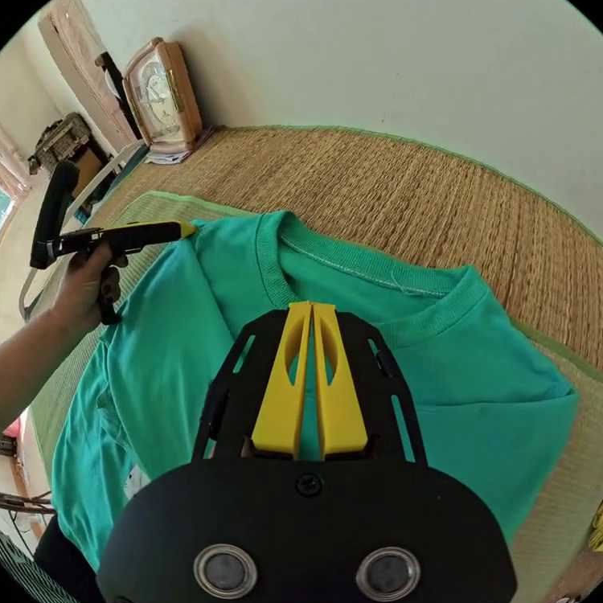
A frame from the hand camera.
ok so the spot at (427,317) and the spot at (214,213), which one is further away from the camera in this shot
Answer:
the spot at (214,213)
Guess how far the spot at (223,131) is from the lens. Round it.
Answer:
20 inches
Compared with the spot at (236,179), is the spot at (404,202) farther from the camera?
Answer:
no
